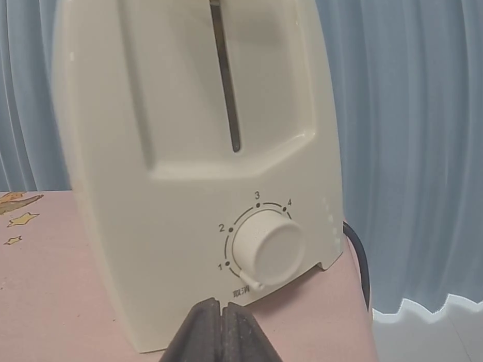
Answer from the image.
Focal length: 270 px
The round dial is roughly 1 inch across.
